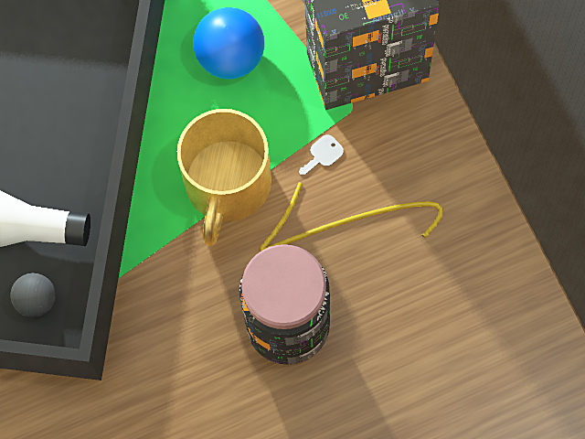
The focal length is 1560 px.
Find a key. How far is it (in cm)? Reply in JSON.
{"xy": [324, 154], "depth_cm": 146.1}
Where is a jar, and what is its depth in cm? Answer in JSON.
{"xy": [285, 304], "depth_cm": 127.8}
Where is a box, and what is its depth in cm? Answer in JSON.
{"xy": [368, 46], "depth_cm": 136.5}
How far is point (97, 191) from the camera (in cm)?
145.4
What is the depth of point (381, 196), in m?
1.45
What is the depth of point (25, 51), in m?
1.50
